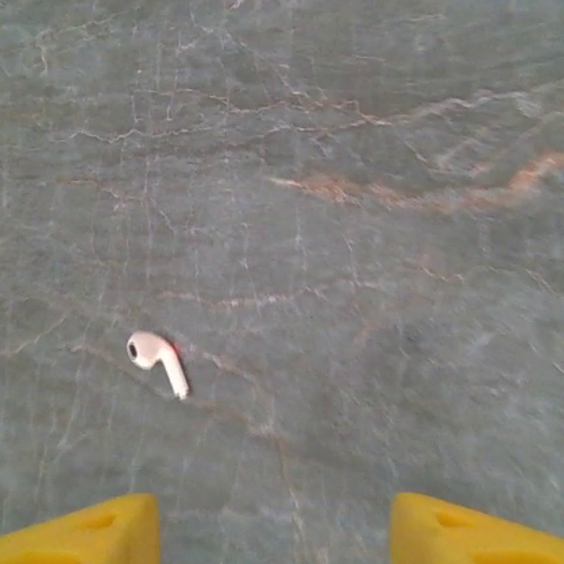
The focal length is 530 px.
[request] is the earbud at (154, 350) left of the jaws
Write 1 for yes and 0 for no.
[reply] 1
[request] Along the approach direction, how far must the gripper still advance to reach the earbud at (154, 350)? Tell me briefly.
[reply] The axial distance from the jaws to the earbud at (154, 350) is 5 inches.
